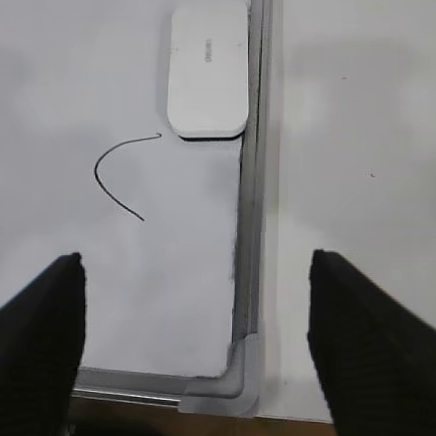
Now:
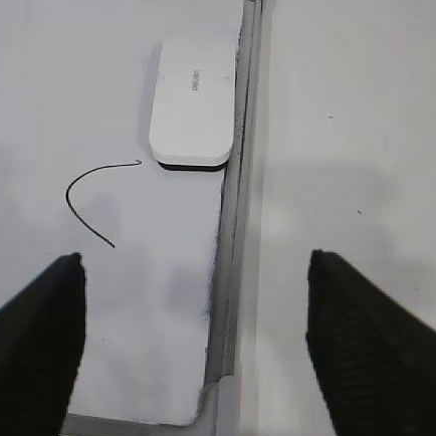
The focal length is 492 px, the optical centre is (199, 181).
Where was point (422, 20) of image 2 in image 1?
out of view
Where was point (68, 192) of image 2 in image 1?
[96, 169]
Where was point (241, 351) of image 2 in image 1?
[264, 309]
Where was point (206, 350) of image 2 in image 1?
[232, 311]
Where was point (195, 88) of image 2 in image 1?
[208, 59]
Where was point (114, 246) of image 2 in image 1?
[143, 220]
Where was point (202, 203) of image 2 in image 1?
[222, 173]
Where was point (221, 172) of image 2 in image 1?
[238, 140]
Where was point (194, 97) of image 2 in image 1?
[207, 69]
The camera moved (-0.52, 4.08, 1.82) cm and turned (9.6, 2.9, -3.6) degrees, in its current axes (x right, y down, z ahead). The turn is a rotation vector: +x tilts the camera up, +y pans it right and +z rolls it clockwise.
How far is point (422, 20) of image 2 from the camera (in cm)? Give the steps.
Same point in image 1: out of view, so can't triangulate
Depth by eye ~ 48.4 cm
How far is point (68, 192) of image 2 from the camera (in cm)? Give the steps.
Same point in image 1: (96, 169)
Lens distortion: small
Corrected for the turn = (96, 169) rotated by (-9.6, -2.9, 3.6) degrees = (67, 245)
Parallax in y = 245 - 192 = 53 px
Pixels from centre = 245 - 181 = 64 px
Depth = (focal length * move down - pixels from centre * move ahead) / parallax = (492 * 4.08 - 64 * 1.82) / 53 = (2007.36 - 116.48) / 53 = 1890.88 / 53 = 35.7 cm
